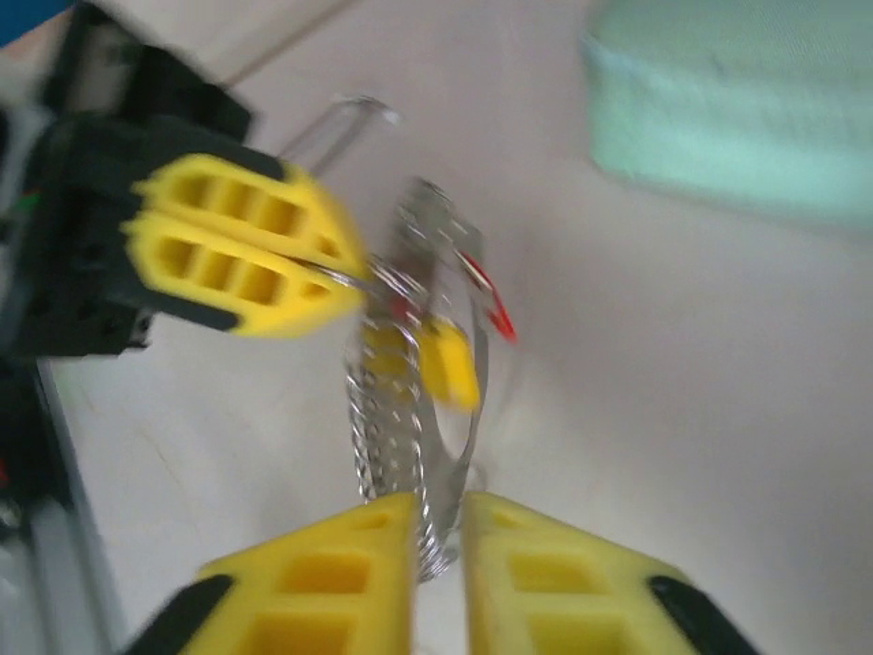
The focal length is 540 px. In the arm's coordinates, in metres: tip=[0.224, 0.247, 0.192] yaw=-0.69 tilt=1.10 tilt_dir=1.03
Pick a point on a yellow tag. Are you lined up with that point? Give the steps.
Yellow tag: pixel (448, 367)
Going straight down, the gripper lands at: (547, 628)
Offset right in the image ≈ -0.012 m
Offset up in the image ≈ 0.064 m
Image right, in the arm's axes = (cos(yaw), sin(yaw)) = (cos(-0.69), sin(-0.69)) = (0.771, -0.637)
Image up, in the arm's axes = (-sin(yaw), cos(yaw)) = (0.637, 0.771)
Move = offset right * image right + offset up * image up = -0.012 * (0.771, -0.637) + 0.064 * (0.637, 0.771) = (0.032, 0.057) m
Goal = tip + move = (0.224, 0.247) + (0.032, 0.057) = (0.256, 0.304) m
Distance to move = sqrt(0.032^2 + 0.057^2) = 0.065 m
Lined up (within 0.02 m)? 0.065 >= 0.02, so no
